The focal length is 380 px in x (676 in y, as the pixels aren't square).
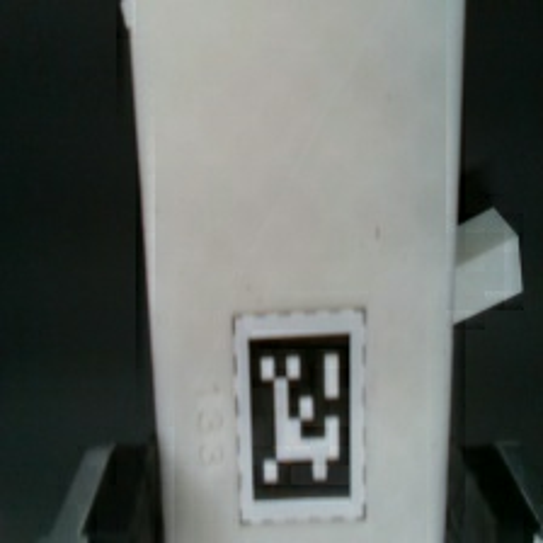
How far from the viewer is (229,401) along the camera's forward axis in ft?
0.234

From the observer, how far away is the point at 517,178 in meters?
0.239

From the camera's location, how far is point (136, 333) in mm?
273

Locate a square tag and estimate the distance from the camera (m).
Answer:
(301, 408), 0.071 m

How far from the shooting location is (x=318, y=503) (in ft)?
0.241

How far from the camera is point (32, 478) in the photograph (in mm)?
302

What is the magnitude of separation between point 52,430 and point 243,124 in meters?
0.292

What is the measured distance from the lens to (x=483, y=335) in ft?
0.861

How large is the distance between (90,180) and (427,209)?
237mm

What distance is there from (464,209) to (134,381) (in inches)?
9.30

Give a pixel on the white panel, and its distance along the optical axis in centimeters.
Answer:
[292, 243], 6.8 centimeters

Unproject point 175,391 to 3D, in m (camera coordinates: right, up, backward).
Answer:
(-0.019, -0.013, -0.071)

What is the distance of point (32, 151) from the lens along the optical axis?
0.248 m

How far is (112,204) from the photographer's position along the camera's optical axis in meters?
0.254

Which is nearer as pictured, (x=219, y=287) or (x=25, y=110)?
(x=219, y=287)

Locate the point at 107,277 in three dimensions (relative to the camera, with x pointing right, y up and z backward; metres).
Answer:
(-0.115, -0.004, -0.265)

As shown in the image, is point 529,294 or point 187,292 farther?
point 529,294

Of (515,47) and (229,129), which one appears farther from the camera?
(515,47)
